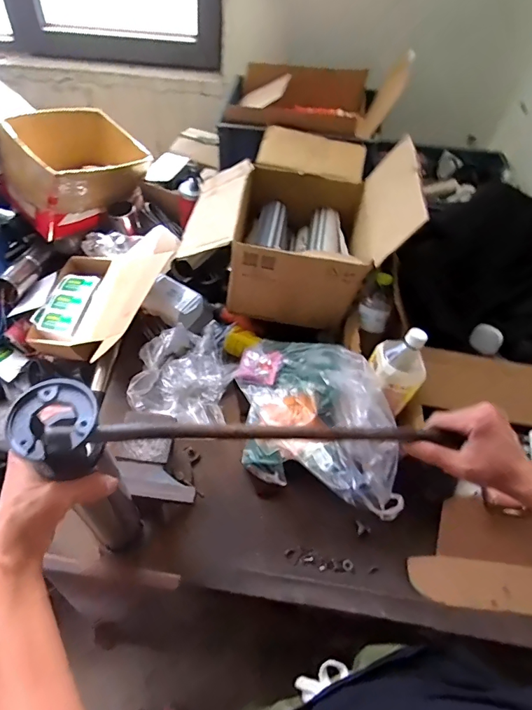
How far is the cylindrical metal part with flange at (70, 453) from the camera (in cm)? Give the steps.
Edge pixels: (48, 379), (112, 551)
Actual span ≈ 20.3 cm
Span in the image = √((112 − 48)² + (551 − 379)²) = 184 px
Focal length ≈ 430 px
Distance = focal length × actual span ÷ span in the image = 430 × 20.3 ÷ 184 = 47.4 cm
